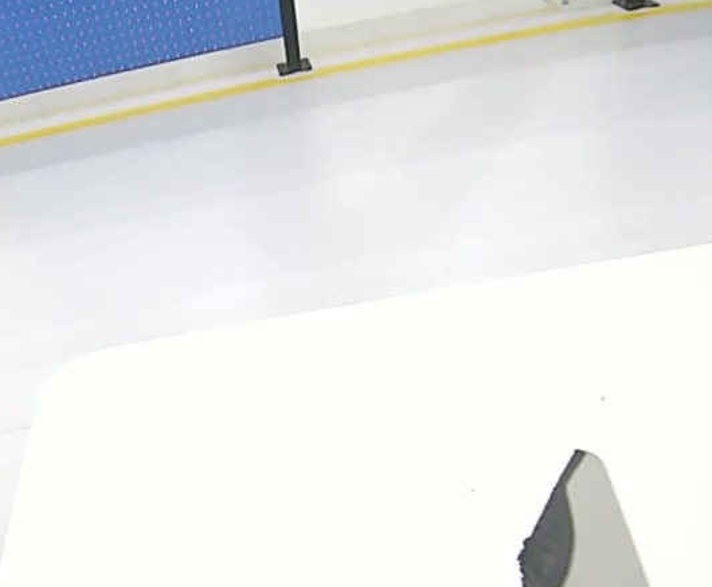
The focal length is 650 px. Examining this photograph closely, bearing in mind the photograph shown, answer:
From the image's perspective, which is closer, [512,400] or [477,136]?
[512,400]

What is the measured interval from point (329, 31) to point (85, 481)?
279.8 cm

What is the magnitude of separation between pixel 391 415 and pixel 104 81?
271.7 centimetres

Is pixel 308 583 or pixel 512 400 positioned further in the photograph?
pixel 512 400

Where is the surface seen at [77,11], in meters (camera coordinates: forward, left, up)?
(2.501, 1.044, 1.064)

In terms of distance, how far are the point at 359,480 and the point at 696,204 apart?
1.769 metres

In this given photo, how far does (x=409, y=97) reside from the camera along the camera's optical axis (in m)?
2.550

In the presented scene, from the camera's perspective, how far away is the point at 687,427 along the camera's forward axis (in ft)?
1.300

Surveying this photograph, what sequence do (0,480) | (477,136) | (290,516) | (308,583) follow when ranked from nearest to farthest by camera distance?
(308,583) < (290,516) < (0,480) < (477,136)

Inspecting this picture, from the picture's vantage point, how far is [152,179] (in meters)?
2.244

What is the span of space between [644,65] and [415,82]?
785 millimetres

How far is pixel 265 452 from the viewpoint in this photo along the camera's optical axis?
38.7 centimetres

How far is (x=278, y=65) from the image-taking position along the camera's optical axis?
9.388ft

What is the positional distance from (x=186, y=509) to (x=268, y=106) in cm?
241.5

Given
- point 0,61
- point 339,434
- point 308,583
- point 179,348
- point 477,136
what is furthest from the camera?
point 0,61

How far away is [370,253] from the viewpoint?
1813mm

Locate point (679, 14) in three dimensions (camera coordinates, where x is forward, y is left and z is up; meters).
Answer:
(2.962, -1.255, 1.080)

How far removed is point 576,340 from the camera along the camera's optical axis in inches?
18.08

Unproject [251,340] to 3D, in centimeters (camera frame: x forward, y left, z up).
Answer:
(47.2, 7.5, -3.3)

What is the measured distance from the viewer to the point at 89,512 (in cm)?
35.1

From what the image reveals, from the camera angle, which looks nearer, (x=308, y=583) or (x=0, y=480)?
(x=308, y=583)

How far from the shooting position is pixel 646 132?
2201 millimetres

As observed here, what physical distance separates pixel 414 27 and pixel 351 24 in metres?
0.262
